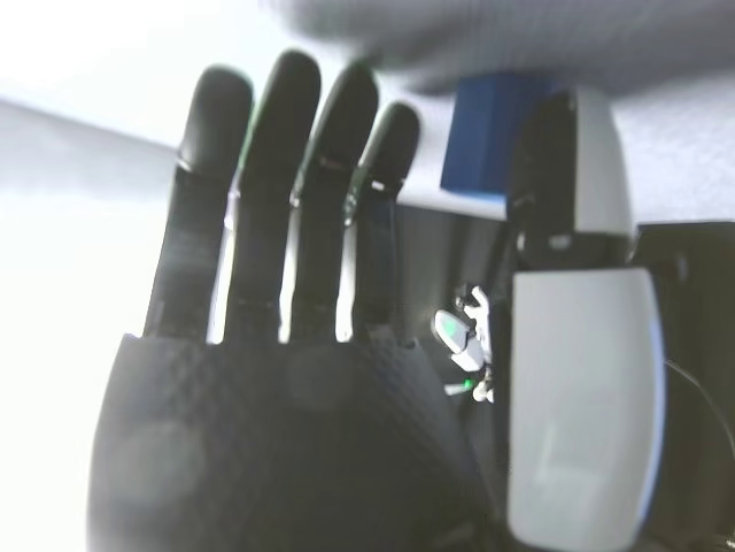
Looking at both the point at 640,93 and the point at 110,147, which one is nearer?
the point at 640,93

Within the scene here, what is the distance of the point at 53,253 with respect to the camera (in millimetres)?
445

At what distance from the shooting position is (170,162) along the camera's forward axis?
556 mm

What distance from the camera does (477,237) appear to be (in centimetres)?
94.5

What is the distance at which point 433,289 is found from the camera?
0.98 m

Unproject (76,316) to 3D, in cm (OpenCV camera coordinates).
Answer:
(-39.6, 1.7, 48.9)

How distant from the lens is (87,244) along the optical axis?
0.48m

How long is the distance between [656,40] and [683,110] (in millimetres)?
51

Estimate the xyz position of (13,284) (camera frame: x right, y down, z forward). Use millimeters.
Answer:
(-413, -21, 417)

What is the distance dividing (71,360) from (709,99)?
0.65m

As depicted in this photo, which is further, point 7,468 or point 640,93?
point 7,468

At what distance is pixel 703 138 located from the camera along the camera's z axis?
0.484 ft

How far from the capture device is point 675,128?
0.14 meters

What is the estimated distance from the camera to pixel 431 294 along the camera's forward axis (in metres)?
0.98

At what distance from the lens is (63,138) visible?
41.6cm

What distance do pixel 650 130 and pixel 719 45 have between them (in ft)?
0.21

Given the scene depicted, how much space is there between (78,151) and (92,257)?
13.3 centimetres

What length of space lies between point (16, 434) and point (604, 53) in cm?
66.1

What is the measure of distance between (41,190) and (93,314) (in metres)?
0.17

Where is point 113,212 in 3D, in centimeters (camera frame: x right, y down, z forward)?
(-35.4, -12.1, 50.1)
